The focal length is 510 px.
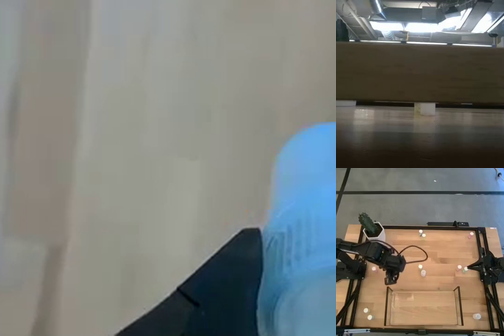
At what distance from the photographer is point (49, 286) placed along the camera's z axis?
423 millimetres

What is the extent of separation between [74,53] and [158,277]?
17.4 cm

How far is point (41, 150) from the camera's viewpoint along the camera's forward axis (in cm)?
40.8

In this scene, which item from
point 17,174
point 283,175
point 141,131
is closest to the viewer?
point 283,175

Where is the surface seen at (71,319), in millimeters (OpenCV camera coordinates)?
(-71, 118, 422)

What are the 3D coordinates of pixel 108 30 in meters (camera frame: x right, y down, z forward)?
(-0.039, -0.097, 0.379)

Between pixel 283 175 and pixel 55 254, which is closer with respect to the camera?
pixel 283 175

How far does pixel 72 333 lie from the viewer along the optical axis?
0.423 meters

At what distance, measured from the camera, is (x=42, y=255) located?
420 millimetres

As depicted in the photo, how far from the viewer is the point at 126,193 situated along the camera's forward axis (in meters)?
0.394

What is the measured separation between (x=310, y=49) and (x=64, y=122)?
0.186m

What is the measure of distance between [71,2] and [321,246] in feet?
1.113

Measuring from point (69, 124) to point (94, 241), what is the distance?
89 mm

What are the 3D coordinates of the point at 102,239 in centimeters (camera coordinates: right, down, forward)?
(-4.6, 5.4, 40.5)

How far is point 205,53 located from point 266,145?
0.078 meters

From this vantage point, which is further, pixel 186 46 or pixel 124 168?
pixel 124 168

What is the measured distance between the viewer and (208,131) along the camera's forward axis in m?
0.369

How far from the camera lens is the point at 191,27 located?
1.187ft

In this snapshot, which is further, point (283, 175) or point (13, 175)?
point (13, 175)

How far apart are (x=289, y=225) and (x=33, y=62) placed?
337 mm

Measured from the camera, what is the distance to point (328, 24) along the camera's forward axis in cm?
33.3

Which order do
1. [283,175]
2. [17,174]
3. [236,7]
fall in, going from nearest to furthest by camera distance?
[283,175]
[236,7]
[17,174]

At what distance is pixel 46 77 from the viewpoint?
398 millimetres
